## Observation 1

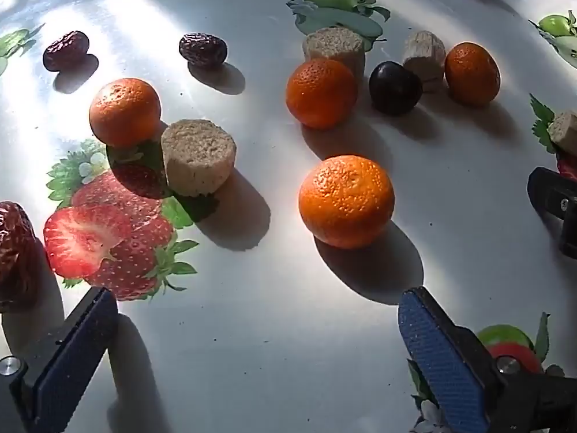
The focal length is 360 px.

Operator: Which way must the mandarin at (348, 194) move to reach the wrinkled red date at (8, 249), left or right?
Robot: left
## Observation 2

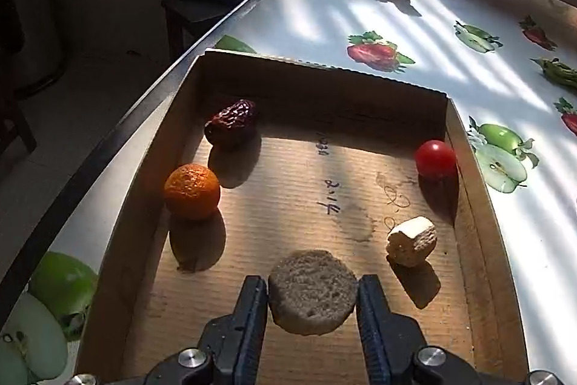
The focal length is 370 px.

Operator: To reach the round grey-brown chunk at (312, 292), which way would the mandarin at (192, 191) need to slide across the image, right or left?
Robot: right
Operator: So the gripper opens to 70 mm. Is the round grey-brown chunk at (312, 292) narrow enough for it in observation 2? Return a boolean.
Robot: true
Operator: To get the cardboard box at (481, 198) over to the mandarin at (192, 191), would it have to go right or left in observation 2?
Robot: left
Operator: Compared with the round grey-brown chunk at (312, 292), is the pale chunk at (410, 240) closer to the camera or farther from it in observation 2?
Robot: farther
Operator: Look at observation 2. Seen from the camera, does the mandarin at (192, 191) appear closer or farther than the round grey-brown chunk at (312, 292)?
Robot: farther
